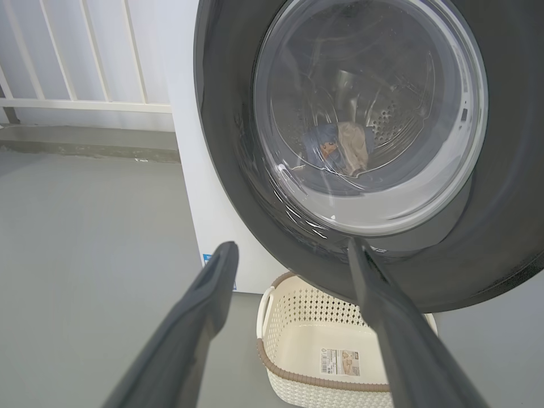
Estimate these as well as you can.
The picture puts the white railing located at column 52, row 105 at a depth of 118 centimetres.
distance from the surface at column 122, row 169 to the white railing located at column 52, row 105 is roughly 40 centimetres
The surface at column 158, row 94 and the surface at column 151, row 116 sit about 12 centimetres from each other.
